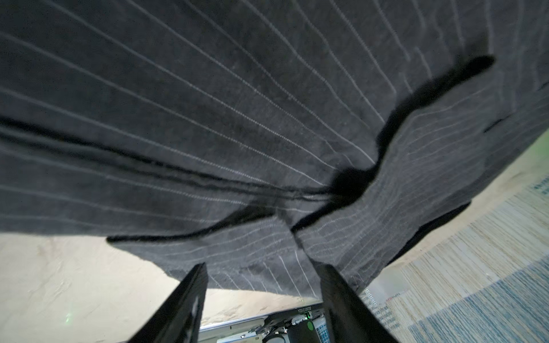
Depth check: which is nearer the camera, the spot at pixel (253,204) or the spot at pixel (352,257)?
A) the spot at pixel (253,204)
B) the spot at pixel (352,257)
A
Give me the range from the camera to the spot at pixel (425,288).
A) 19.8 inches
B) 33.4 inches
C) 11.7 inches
A
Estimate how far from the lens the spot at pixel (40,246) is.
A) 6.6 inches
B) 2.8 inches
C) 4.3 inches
C
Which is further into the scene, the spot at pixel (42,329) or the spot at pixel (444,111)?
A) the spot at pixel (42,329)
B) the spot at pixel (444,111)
A
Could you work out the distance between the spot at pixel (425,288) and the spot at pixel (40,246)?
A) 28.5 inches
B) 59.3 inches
A
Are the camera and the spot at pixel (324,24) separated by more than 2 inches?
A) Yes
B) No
A
